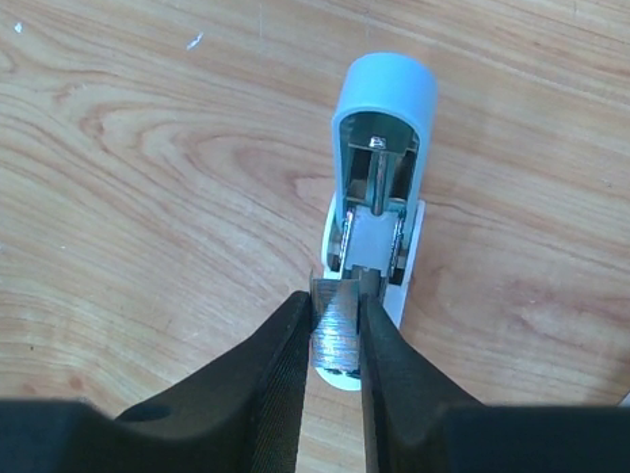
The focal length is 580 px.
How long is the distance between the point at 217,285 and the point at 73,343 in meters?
0.059

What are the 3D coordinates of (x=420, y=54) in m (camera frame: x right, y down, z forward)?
(0.034, -0.059, 0.185)

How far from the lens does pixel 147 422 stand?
67 mm

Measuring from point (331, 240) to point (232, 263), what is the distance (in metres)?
0.046

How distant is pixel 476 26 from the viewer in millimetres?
181

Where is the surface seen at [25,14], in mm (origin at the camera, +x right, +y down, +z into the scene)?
(-101, -78, 208)

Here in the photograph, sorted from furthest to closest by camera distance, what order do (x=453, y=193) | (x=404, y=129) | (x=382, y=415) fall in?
(x=453, y=193) → (x=404, y=129) → (x=382, y=415)

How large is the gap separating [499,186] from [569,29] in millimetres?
54

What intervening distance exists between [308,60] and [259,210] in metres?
0.053

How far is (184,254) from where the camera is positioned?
207 mm

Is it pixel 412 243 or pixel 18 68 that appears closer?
pixel 412 243

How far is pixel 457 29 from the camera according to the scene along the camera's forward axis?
0.598ft

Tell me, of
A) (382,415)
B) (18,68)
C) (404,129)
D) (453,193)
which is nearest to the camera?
(382,415)

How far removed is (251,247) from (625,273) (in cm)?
12.3

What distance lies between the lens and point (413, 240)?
16.6 cm

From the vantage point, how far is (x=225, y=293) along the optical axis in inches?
8.08

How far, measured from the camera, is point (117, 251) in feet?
0.692

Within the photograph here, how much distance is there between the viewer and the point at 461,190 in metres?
0.187

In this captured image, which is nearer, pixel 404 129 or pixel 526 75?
pixel 404 129

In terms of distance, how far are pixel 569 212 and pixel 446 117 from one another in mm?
50

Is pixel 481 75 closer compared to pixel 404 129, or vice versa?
pixel 404 129

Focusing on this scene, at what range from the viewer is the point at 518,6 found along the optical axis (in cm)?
17.8

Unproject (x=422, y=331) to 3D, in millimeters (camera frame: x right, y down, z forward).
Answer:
(36, 32, 194)
